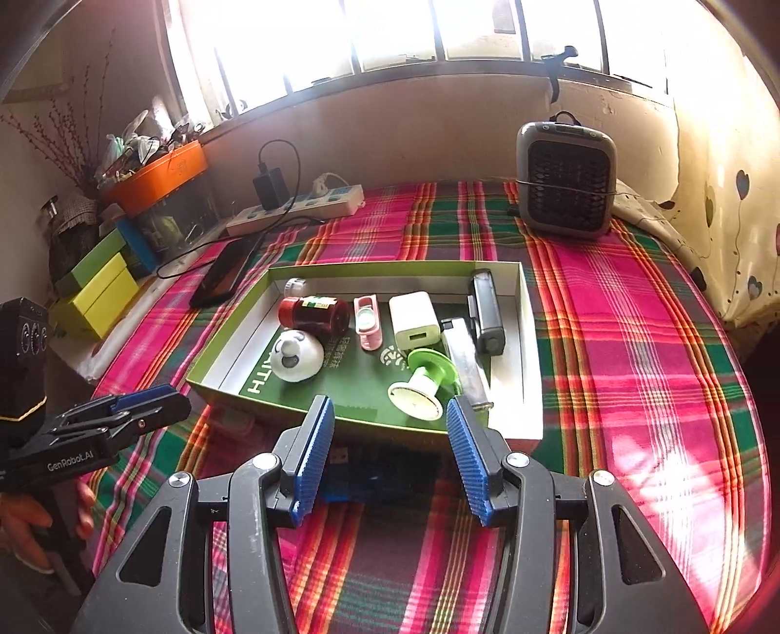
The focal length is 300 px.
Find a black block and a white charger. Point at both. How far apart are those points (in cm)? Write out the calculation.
Black block: at (485, 312), depth ≈ 19.8 cm
White charger: at (415, 320), depth ≈ 21.5 cm
Difference across the image ≈ 4.8 cm
Depth difference = 21.5 - 19.8 = 1.7 cm
Total distance = sqrt(difference across the image^2 + depth difference^2) = sqrt(4.8^2 + 1.7^2) = 5.1 cm
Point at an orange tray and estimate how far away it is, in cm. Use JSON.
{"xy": [161, 176], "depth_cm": 39.4}
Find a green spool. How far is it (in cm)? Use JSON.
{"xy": [424, 383], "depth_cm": 16.9}
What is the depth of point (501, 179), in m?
0.439
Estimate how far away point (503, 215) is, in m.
0.356
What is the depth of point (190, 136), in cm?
43.0
